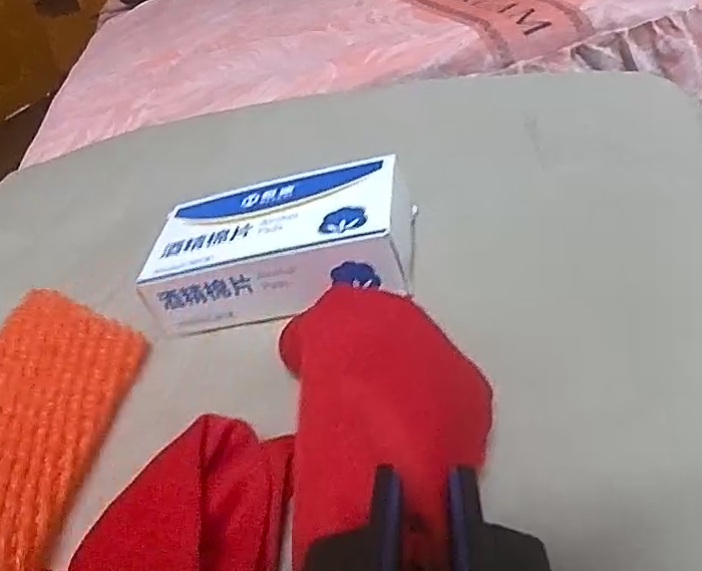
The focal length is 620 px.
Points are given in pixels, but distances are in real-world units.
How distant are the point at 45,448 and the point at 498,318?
169 millimetres

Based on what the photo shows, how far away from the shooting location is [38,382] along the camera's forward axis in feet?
0.70

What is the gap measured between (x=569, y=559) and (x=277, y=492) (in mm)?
81

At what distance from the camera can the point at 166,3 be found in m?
1.43

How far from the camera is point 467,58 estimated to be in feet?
2.13

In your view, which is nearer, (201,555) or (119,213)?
(201,555)

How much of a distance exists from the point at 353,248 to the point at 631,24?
0.65 m

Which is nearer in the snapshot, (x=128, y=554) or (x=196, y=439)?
(x=128, y=554)

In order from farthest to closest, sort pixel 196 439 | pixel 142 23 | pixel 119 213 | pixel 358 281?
pixel 142 23 > pixel 119 213 > pixel 358 281 > pixel 196 439

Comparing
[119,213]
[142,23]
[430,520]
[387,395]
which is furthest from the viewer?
[142,23]

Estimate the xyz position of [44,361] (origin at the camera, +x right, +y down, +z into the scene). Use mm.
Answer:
(-122, 27, 221)

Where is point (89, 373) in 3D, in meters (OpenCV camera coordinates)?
(-0.103, 0.032, 0.224)

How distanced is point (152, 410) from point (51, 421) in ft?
0.13

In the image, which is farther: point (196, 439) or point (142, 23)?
point (142, 23)

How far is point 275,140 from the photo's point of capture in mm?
370

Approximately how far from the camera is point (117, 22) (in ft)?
4.84

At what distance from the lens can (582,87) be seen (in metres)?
0.33

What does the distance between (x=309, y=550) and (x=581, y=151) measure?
243 mm

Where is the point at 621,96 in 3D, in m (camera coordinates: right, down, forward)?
(0.148, -0.109, 0.311)

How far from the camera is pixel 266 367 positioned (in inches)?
8.76

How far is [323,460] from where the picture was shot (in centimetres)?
13.6

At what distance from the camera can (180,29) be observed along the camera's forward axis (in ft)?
3.48
